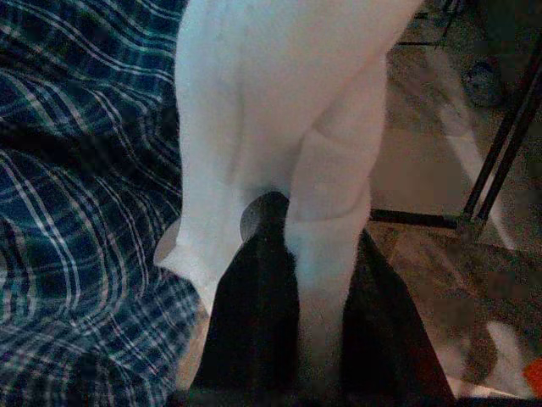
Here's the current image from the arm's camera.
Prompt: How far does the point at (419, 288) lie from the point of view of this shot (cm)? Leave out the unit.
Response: 70.6

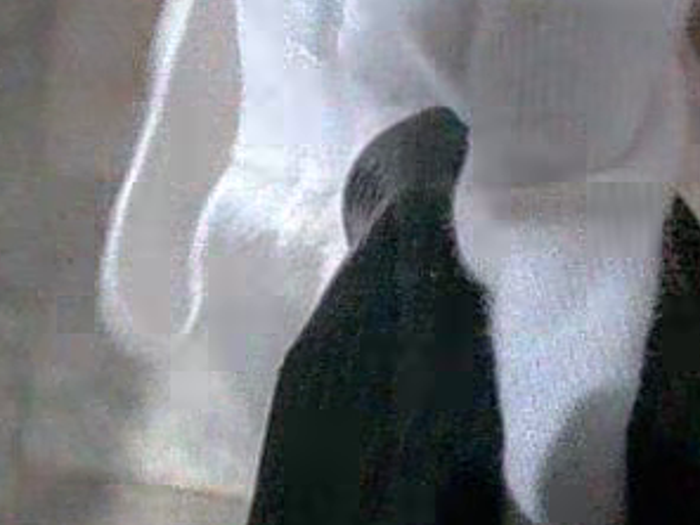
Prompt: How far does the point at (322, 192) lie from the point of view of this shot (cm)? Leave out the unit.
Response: 12.1

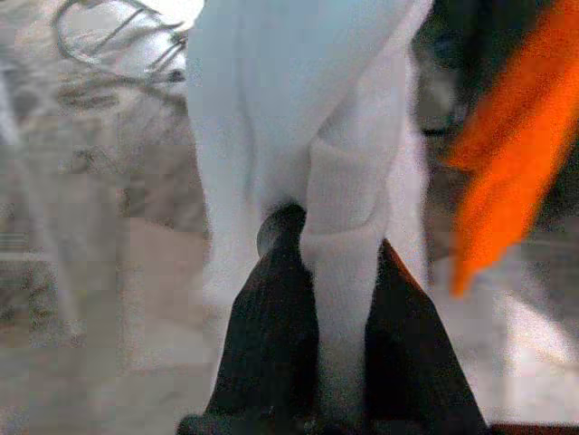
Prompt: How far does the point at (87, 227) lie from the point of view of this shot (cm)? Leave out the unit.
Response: 87.8

